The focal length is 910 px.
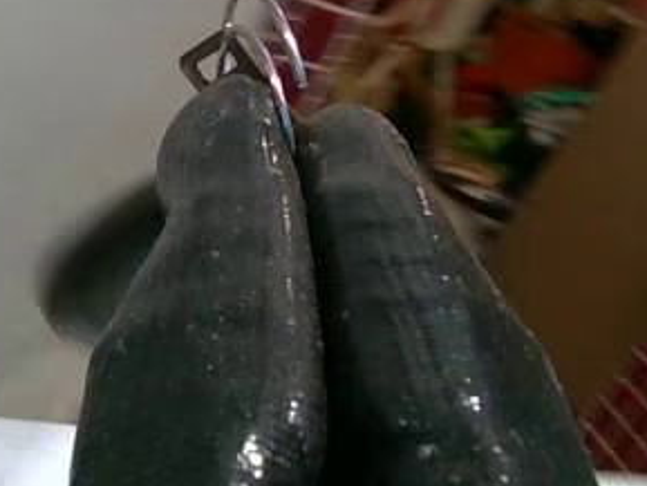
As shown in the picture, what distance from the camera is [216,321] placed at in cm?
6.1

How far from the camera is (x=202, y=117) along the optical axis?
8.5 cm

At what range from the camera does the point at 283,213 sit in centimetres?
7.1

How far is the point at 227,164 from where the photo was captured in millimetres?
76

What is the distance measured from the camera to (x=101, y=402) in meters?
0.061

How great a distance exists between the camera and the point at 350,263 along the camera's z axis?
69 millimetres

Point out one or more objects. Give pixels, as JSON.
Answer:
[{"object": "thin metal ring", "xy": [254, 39]}]

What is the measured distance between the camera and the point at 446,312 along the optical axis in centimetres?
6.5
